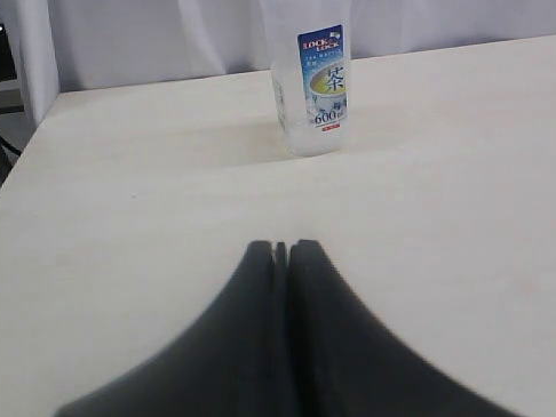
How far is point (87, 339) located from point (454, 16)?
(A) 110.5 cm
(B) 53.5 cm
(B) 53.5 cm
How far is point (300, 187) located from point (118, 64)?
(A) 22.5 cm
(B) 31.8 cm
(B) 31.8 cm
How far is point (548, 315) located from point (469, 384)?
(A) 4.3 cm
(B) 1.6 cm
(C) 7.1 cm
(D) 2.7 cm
(C) 7.1 cm
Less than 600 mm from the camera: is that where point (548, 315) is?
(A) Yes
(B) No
(A) Yes
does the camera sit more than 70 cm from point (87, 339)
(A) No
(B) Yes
(A) No
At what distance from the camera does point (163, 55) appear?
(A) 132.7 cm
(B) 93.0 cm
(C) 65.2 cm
(C) 65.2 cm
